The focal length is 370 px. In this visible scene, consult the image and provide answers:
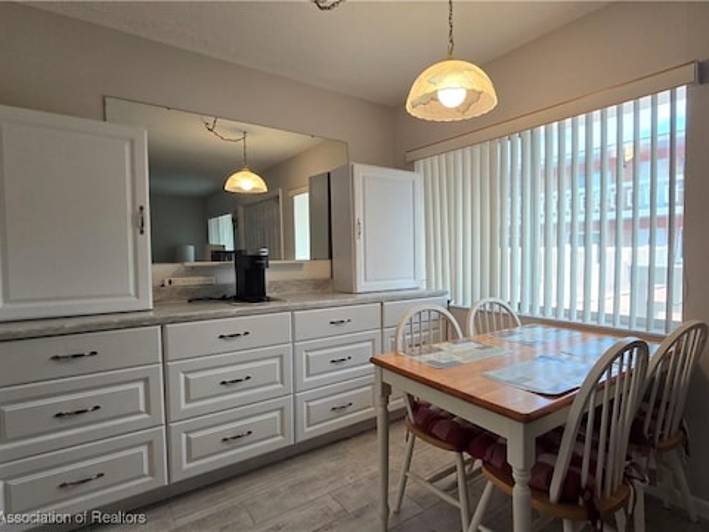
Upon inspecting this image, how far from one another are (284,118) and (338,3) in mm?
981

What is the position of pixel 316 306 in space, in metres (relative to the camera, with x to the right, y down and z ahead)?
(-0.21, 0.25, 2.27)

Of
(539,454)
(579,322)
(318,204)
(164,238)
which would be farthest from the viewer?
(318,204)

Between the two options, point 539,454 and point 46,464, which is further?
point 46,464

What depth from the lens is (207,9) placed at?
2.03 metres

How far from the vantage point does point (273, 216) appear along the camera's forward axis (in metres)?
2.74

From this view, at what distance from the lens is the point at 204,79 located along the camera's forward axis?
2472 mm

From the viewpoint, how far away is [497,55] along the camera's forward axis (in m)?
2.36

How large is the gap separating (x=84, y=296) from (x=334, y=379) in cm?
134

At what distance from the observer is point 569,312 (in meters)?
2.04

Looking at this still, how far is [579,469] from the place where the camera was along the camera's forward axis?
1.05 meters

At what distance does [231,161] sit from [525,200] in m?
1.97

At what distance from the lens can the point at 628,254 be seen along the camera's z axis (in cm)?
176

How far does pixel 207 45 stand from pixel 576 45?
217cm

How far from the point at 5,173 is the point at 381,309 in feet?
6.40

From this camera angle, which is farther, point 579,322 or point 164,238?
point 164,238

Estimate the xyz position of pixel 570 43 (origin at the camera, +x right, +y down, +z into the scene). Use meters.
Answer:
(1.24, -1.27, 1.96)

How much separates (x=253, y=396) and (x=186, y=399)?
319 mm

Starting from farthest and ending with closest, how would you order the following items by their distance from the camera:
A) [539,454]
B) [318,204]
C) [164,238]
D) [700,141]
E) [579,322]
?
1. [318,204]
2. [164,238]
3. [579,322]
4. [700,141]
5. [539,454]

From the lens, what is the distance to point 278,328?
2144mm

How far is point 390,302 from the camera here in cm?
254

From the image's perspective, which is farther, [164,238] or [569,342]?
[164,238]

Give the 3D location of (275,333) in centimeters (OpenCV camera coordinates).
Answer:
(-42, 38, 214)
